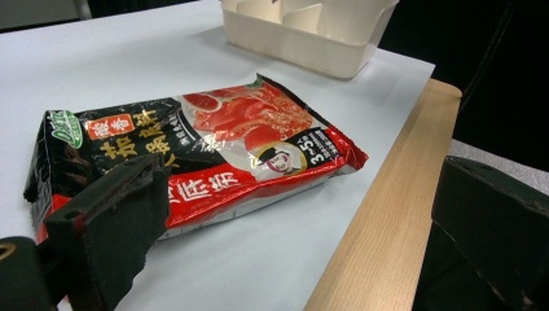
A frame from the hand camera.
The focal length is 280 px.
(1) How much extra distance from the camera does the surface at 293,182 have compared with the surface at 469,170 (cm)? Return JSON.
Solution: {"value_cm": 10.9}
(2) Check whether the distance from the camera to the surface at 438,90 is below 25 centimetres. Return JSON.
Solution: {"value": false}
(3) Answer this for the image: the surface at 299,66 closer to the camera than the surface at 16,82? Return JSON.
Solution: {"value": false}
